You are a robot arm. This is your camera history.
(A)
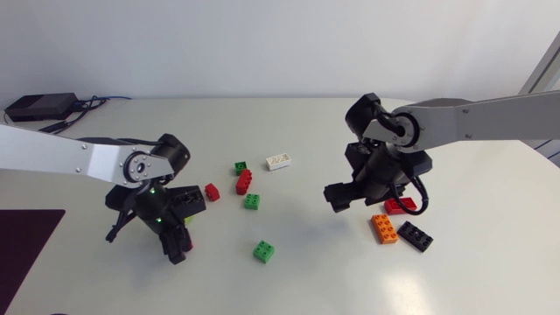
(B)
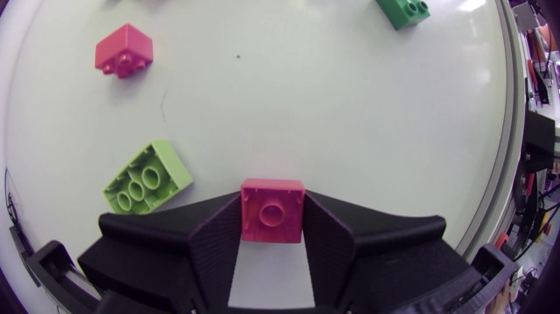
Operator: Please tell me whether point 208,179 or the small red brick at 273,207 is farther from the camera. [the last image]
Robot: point 208,179
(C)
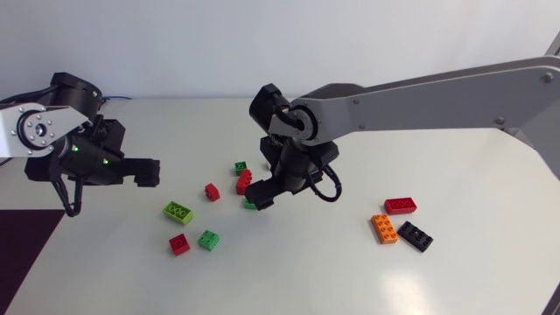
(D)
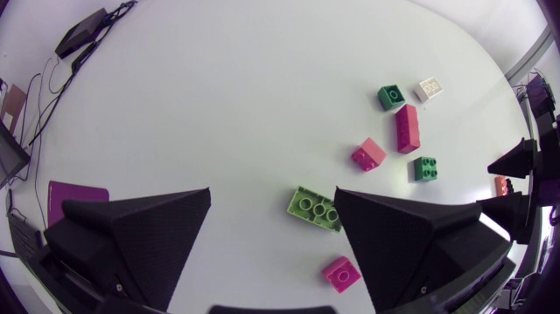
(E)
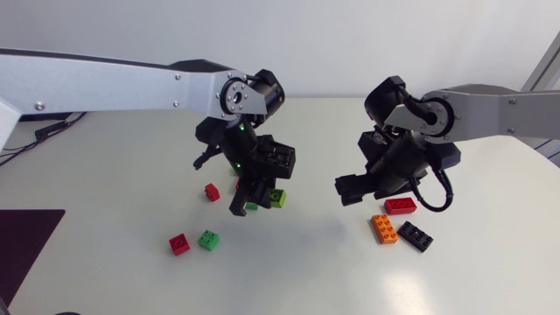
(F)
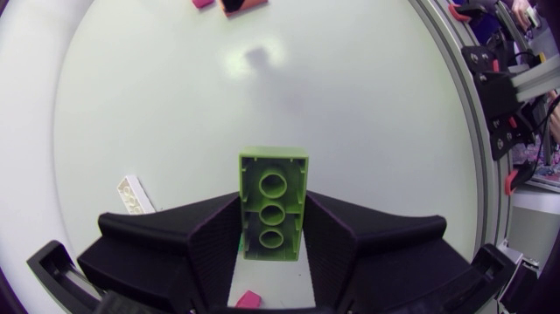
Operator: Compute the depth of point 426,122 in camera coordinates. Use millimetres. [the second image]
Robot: 113
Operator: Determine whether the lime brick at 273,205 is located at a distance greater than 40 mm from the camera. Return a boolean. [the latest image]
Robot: True
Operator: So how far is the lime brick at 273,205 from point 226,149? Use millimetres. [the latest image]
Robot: 133
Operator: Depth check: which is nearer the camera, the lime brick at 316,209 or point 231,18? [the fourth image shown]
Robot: lime brick at 316,209
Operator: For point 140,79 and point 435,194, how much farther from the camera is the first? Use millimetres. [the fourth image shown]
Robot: 74
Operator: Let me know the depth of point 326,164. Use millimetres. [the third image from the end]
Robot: 233
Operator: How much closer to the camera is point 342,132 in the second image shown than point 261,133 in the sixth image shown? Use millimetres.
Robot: 98
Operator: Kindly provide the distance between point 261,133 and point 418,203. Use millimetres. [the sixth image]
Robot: 206
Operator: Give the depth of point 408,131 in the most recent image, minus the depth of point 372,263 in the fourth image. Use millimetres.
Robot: 124
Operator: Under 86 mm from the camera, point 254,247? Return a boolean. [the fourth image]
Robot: False
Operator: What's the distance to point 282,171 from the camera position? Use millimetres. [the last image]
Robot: 97
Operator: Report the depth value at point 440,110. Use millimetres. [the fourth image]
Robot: 262
